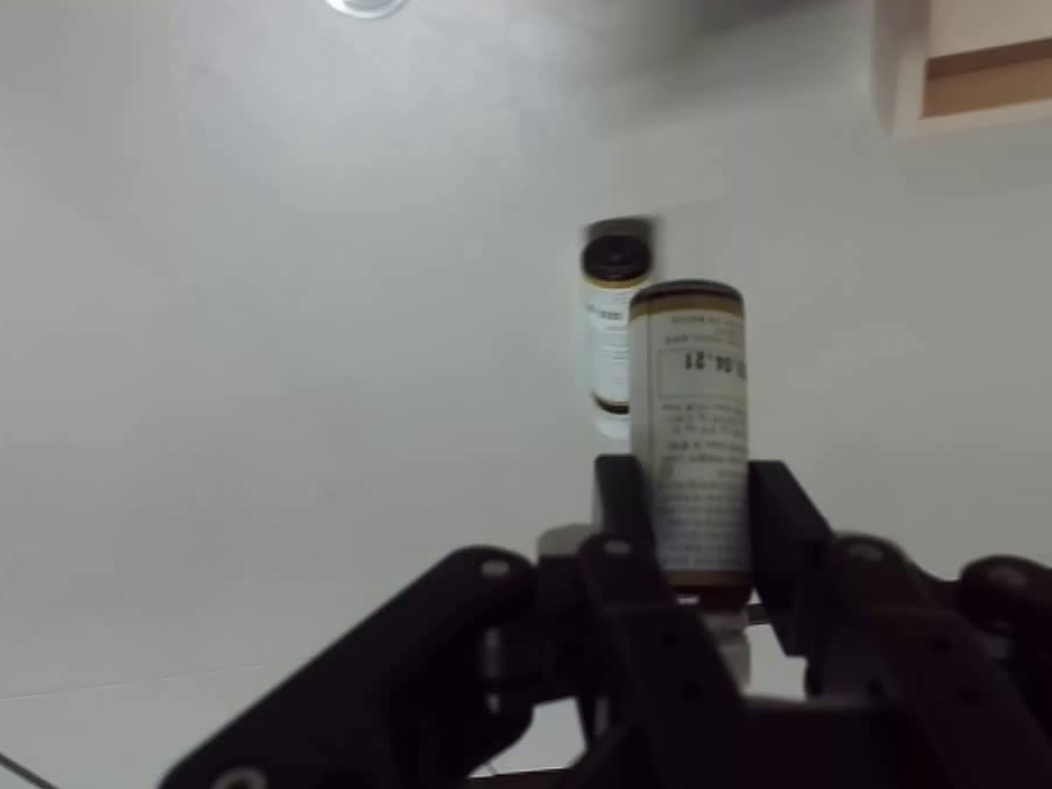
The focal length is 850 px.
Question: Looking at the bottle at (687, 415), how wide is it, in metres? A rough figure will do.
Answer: 0.02 m

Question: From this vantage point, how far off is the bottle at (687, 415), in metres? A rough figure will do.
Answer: 0.16 m

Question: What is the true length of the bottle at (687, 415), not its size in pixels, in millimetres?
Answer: 61 mm

